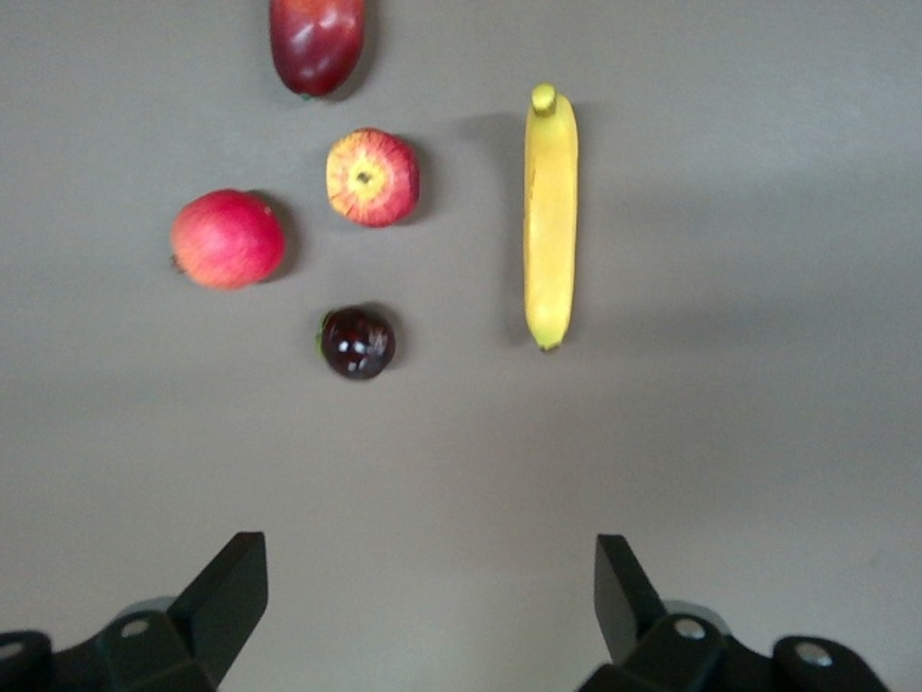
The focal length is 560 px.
real length of the long yellow banana?
=> 18.9 cm
How wide do my fingers need to spread to hold the long yellow banana?
=> 3.7 cm
camera to the long yellow banana distance pls
=> 38.2 cm
How distant is the long yellow banana seen at (552, 144) from the apple seen at (372, 169)?
=> 12.5 cm
I'm about to grab the apple seen at (372, 169). How wide is it?
=> 6.4 cm
